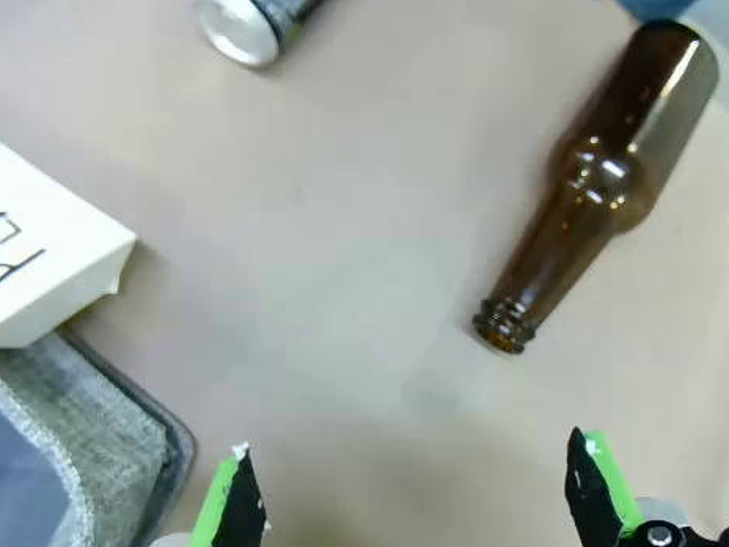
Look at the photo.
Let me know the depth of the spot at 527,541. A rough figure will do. roughly 8 inches
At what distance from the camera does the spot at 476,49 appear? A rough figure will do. roughly 10 inches
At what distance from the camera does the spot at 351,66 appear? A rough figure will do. roughly 10 inches
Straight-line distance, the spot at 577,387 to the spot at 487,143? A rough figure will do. roughly 4 inches
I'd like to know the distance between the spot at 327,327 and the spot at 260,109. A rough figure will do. roughly 4 inches
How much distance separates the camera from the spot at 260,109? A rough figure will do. roughly 10 inches
